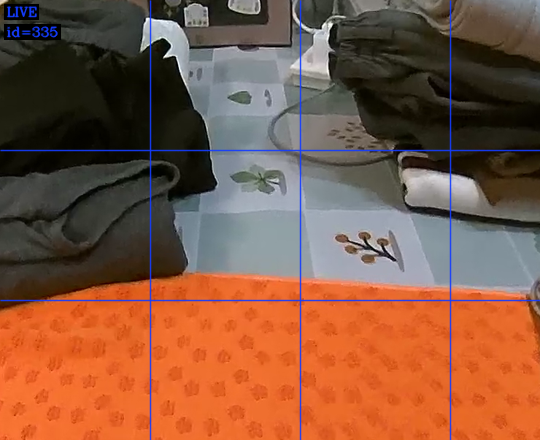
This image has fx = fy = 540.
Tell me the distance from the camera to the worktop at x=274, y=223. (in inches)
20 in
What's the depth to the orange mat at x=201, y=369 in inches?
14 in
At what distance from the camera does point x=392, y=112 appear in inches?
20 in
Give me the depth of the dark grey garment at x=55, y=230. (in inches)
15 in
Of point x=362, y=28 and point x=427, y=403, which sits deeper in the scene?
point x=362, y=28
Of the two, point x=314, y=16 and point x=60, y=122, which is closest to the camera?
point x=60, y=122
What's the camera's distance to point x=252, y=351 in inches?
15 in
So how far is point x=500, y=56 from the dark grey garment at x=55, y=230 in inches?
15 in
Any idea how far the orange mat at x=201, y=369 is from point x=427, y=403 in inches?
6 in
